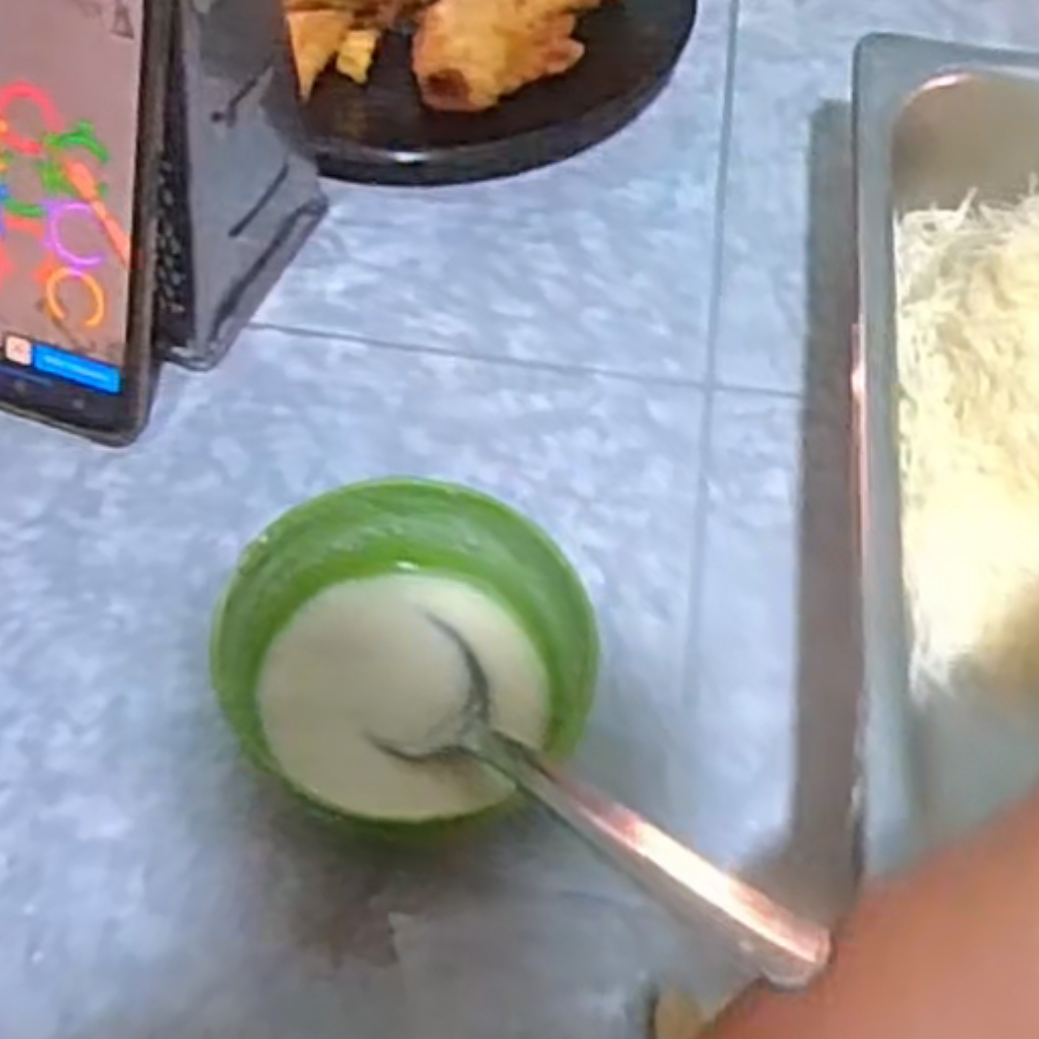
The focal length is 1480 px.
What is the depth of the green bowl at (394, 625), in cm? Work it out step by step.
Edge pixels: (209, 652), (600, 652)
Real size ≈ 10.2 cm
Size in the image = 600 − 209 = 391 px
Depth = focal length × real size ÷ size in the image = 1480 × 10.2 ÷ 391 = 38.6 cm
